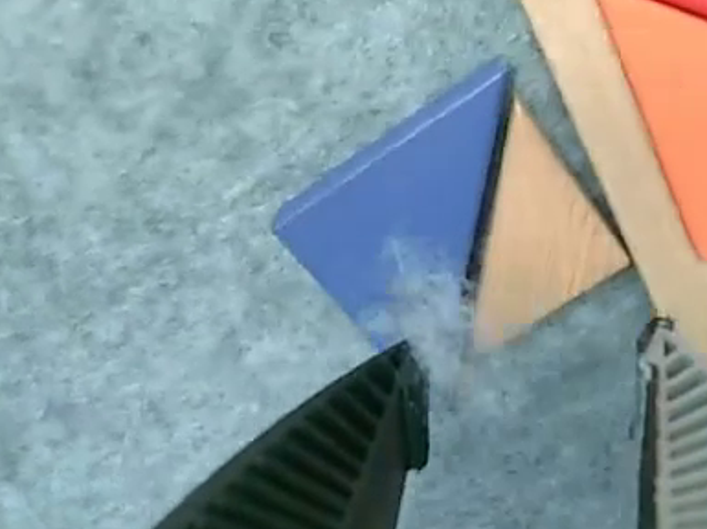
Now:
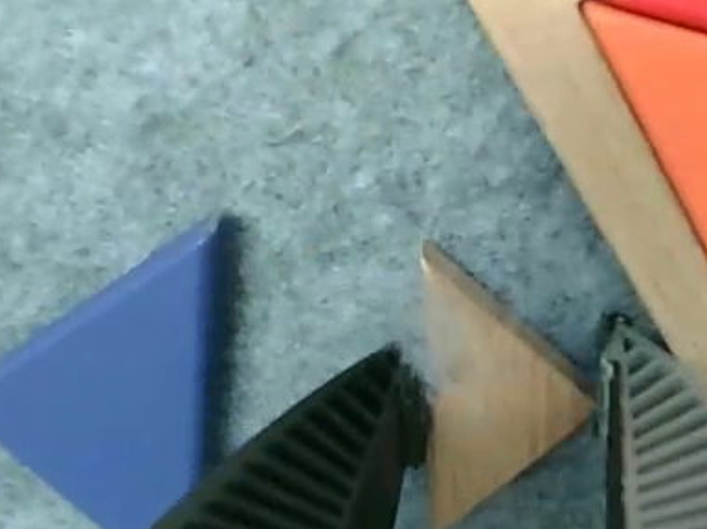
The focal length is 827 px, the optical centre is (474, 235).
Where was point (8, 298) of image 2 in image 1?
[294, 136]
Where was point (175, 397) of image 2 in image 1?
[444, 217]
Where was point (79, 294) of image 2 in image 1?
[357, 133]
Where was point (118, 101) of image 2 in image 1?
out of view
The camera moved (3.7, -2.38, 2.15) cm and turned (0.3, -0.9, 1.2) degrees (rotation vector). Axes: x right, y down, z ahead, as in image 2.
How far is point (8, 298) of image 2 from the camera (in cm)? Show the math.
Same point in image 1: (294, 136)
Lens distortion: small
Corrected for the turn = (294, 136) rotated by (-0.3, 0.9, -1.2) degrees = (306, 144)
Parallax in x = 306 - 8 = 298 px
Pixels from centre = 306 - 474 = -168 px
Depth = (focal length · move right - pixels from centre · move ahead) / parallax = (827 · 3.7 - (-168) · 2.15) / 298 = (3059.9 - (-361.2)) / 298 = 3421.1 / 298 = 11.5 cm
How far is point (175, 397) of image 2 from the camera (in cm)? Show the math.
Same point in image 1: (444, 217)
Lens distortion: small
Corrected for the turn = (444, 217) rotated by (-0.3, 0.9, -1.2) degrees = (457, 222)
Parallax in x = 457 - 175 = 282 px
Pixels from centre = 457 - 474 = -17 px
Depth = (focal length · move right - pixels from centre · move ahead) / parallax = (827 · 3.7 - (-17) · 2.15) / 282 = (3059.9 - (-36.55)) / 282 = 3096.45 / 282 = 11.0 cm
